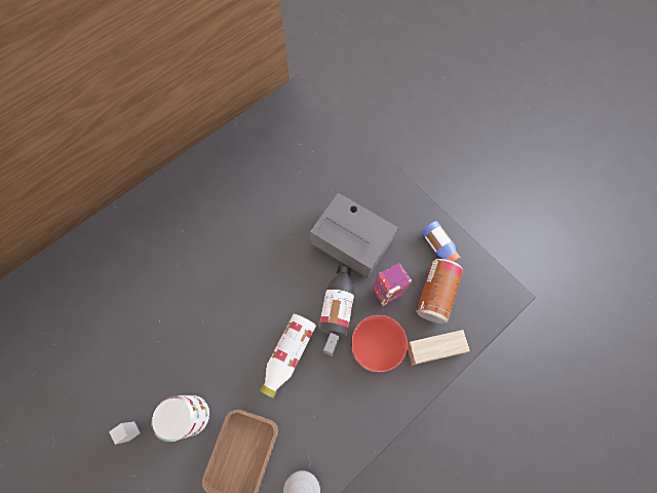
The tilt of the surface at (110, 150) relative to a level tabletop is 90 deg.
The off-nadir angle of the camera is 20 deg.
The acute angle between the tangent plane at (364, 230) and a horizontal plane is 0 deg.
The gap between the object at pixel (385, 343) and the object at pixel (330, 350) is 2.7 cm.
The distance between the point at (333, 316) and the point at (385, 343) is 13.1 cm.
